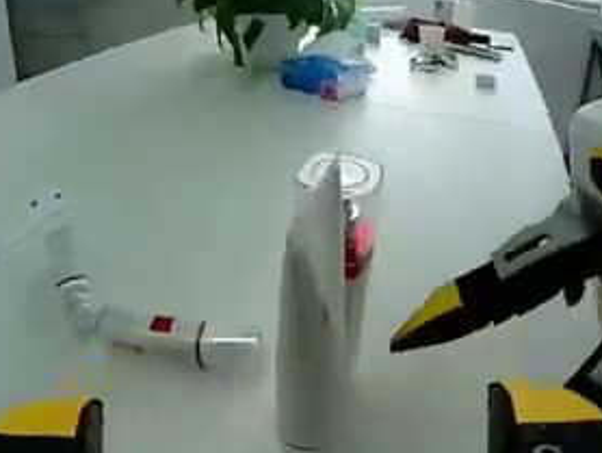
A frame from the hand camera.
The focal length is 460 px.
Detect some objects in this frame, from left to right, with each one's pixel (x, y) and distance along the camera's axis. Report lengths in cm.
white tube: [302, 356], 17.8 cm
blue plastic packet: [330, 79], 79.7 cm
clear plastic cup: [360, 178], 21.6 cm
clear plastic cup: [429, 35], 114.1 cm

